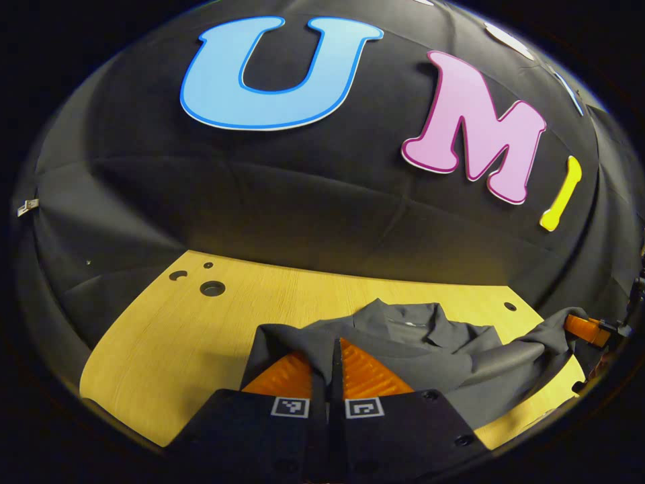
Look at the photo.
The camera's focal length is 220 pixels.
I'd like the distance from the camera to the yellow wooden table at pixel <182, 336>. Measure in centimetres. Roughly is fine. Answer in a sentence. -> Relative to the camera, the yellow wooden table at pixel <182, 336> sits at a depth of 27 centimetres.
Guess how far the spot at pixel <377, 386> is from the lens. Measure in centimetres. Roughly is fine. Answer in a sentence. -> Along the camera's viewing axis, the spot at pixel <377, 386> is 8 centimetres out.
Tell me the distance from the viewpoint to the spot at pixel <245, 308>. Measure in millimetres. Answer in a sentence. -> In this image, the depth of the spot at pixel <245, 308> is roughly 377 millimetres.
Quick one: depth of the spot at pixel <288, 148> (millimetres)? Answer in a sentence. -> In camera coordinates, the spot at pixel <288, 148> has a depth of 318 millimetres.
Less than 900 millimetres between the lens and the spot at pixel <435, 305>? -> yes
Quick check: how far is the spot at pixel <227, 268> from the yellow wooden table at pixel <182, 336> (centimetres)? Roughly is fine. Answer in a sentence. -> As the crow flies, the spot at pixel <227, 268> to the yellow wooden table at pixel <182, 336> is 23 centimetres.
